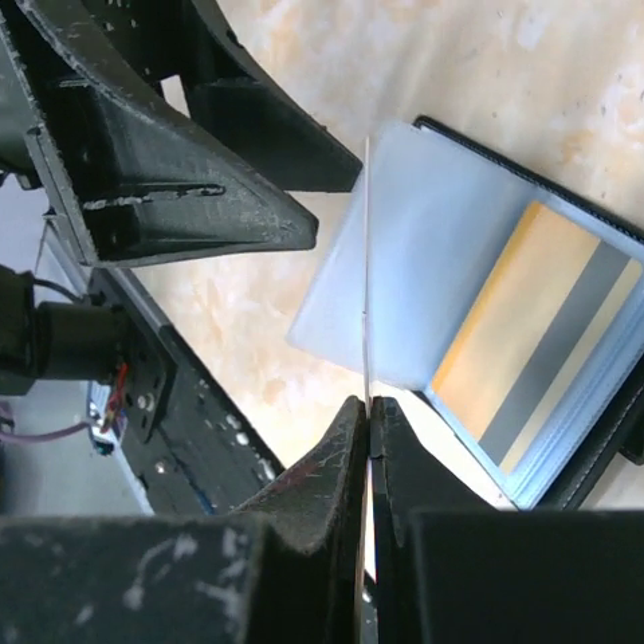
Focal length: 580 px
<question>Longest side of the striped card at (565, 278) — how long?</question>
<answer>8.4 cm</answer>
